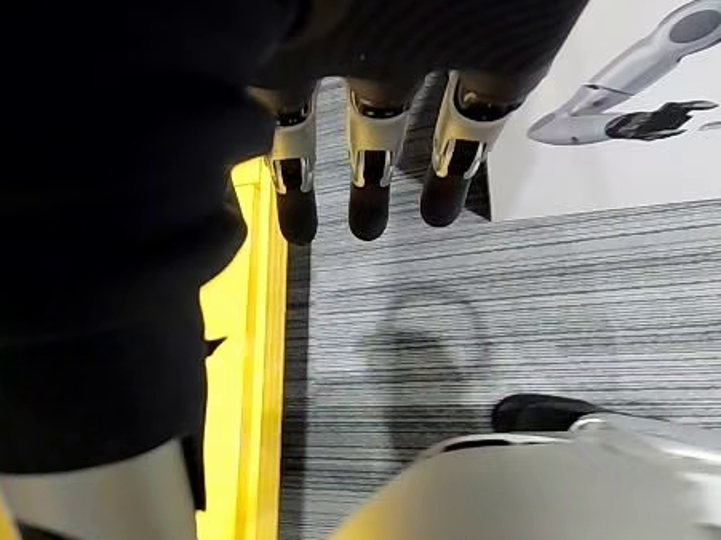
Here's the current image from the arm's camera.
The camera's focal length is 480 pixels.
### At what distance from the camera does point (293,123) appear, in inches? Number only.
4.7

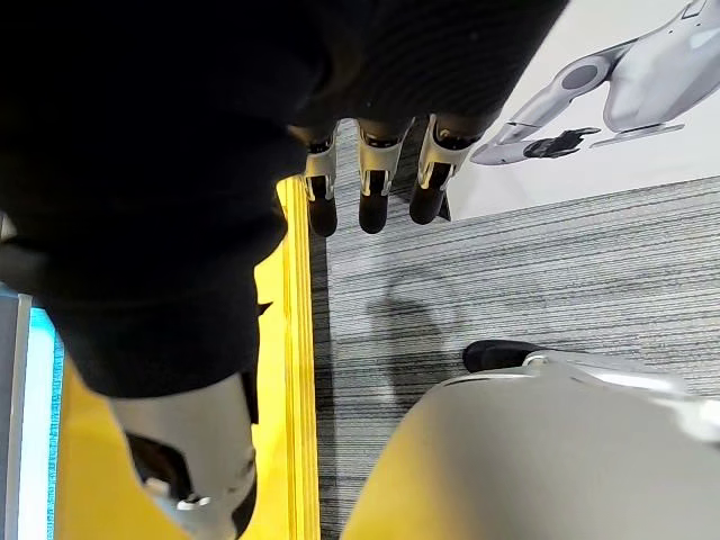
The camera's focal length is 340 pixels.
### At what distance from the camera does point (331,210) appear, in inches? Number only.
6.3

